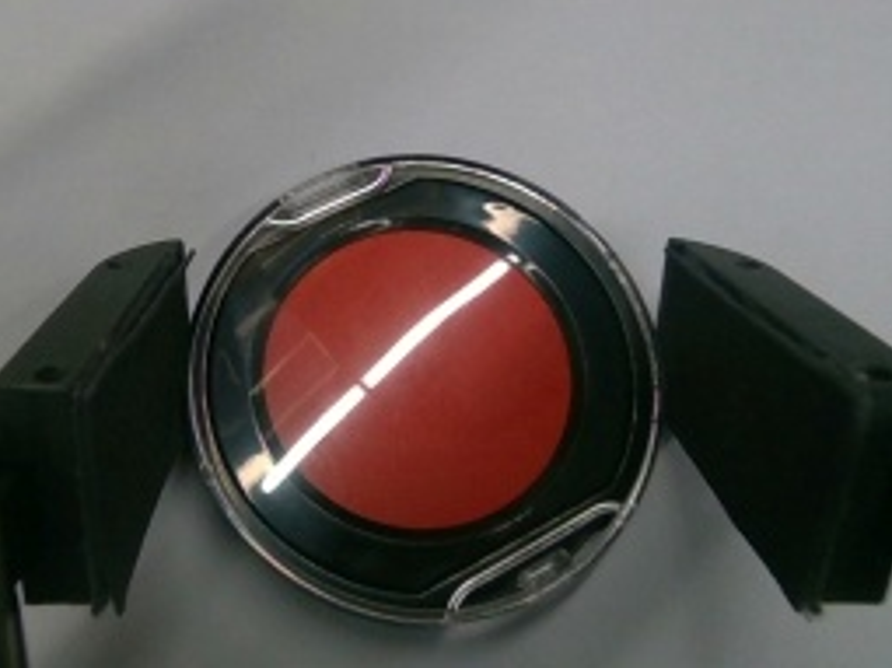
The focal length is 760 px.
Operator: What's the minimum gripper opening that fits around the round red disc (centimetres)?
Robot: 3.4 cm.
